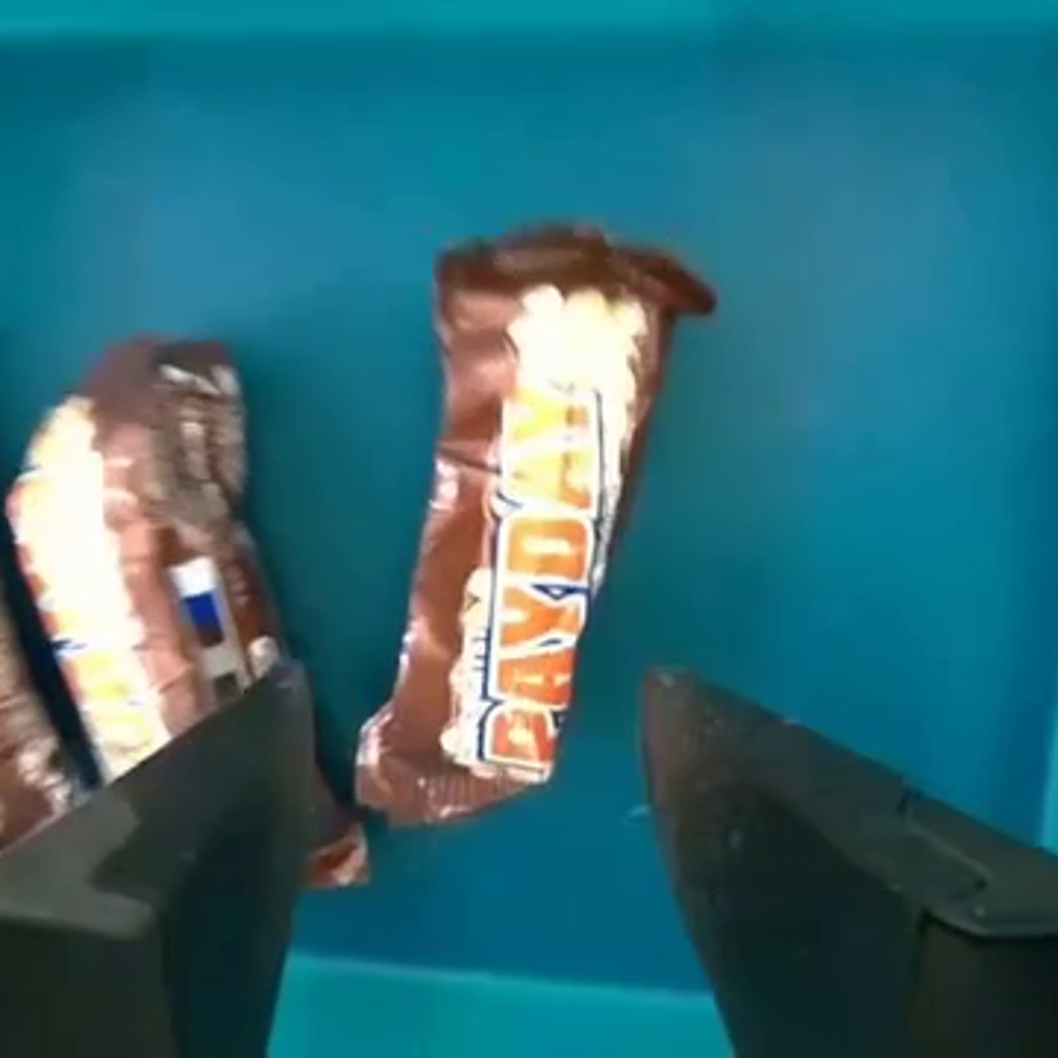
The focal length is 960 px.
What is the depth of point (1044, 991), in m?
0.049
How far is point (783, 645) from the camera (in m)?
0.160
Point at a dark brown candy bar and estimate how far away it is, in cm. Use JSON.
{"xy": [139, 562], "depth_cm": 14.0}
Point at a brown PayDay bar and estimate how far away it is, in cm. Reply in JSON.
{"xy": [565, 304], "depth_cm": 13.2}
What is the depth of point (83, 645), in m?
0.143
